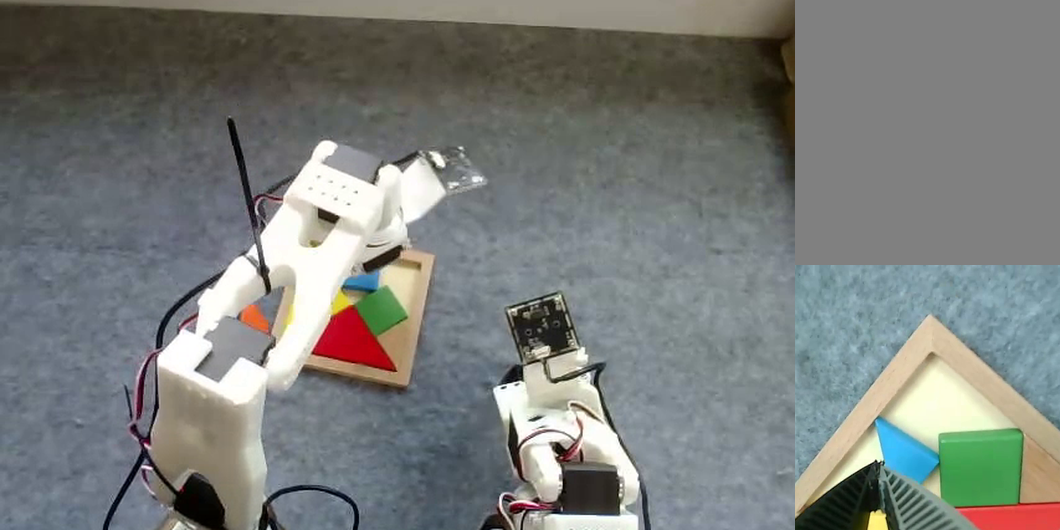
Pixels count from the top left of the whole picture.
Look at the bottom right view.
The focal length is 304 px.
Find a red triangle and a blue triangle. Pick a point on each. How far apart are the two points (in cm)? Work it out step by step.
Red triangle: pixel (1024, 524), depth ≈ 14.5 cm
Blue triangle: pixel (906, 454), depth ≈ 13.7 cm
Offset across the image ≈ 6.6 cm
Depth offset = 14.5 - 13.7 = 0.8 cm
Distance = √(offset across the image² + depth offset²) = √(6.6² + 0.8²) = 6.6 cm
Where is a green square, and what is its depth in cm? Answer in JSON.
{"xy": [980, 468], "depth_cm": 13.7}
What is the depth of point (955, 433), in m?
0.138
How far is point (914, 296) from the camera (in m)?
0.122
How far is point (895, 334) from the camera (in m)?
0.128
